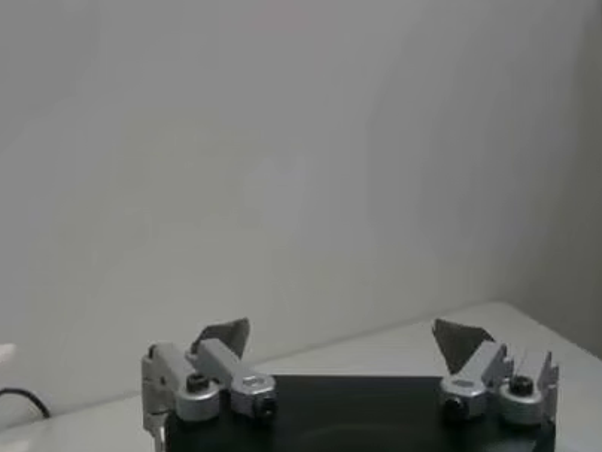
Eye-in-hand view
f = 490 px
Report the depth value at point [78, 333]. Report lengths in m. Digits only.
0.657
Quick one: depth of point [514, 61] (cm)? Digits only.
65.3
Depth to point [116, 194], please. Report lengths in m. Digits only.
0.637
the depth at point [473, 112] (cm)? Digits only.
65.8
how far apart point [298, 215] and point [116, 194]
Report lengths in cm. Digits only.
23.7
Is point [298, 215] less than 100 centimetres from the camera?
Yes.
